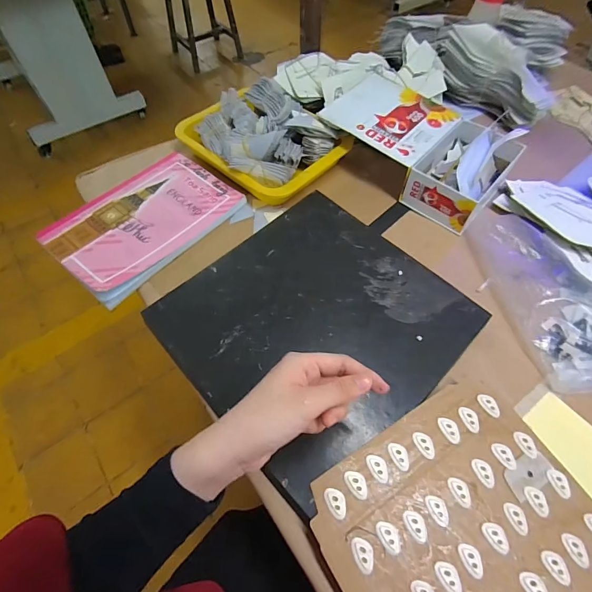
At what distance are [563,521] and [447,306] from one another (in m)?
0.23

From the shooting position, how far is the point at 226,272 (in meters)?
0.46

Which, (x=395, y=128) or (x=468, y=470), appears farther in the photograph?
(x=395, y=128)

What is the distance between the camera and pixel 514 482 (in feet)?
1.10

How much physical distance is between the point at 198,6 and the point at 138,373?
207.4cm

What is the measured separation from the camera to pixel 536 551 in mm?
310

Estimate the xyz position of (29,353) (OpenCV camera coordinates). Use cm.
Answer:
(-85.8, 18.4, 114.8)

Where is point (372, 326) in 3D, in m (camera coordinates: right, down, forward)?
(0.089, 0.035, 0.416)

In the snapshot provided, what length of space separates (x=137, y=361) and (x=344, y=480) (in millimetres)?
954

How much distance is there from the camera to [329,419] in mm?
274

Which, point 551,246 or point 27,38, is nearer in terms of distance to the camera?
point 551,246

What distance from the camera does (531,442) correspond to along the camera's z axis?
0.35m

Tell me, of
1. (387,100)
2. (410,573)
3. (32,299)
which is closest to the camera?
(410,573)

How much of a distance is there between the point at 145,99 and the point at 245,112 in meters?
1.56

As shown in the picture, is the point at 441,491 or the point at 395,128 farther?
the point at 395,128

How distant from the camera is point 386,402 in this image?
0.37 meters

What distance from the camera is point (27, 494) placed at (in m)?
0.97

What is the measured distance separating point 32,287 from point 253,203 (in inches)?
42.12

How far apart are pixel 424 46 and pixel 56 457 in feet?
4.45

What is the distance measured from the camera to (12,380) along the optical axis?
1.12 metres

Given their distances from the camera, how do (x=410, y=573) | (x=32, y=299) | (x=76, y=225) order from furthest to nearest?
(x=32, y=299) > (x=76, y=225) > (x=410, y=573)

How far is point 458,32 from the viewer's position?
628 millimetres

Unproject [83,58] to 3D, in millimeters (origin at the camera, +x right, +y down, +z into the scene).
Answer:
(-884, -989, 1482)
